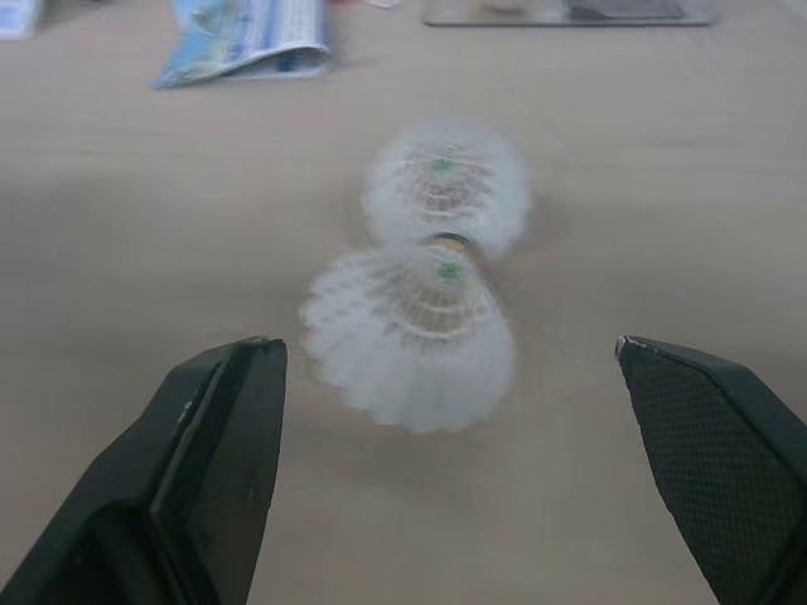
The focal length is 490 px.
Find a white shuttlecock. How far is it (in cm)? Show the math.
Pixel: (452, 177)
Edge pixels: (367, 173), (530, 198)
Apparent size = sqrt((530 - 367)**2 + (198 - 173)**2) = 165 px
Actual size ~ 7.7 cm
Depth = focal length * actual size / apparent size = 490 * 7.7 / 165 = 22.9 cm
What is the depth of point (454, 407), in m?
0.145
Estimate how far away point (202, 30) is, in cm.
38.8
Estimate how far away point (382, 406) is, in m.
0.149
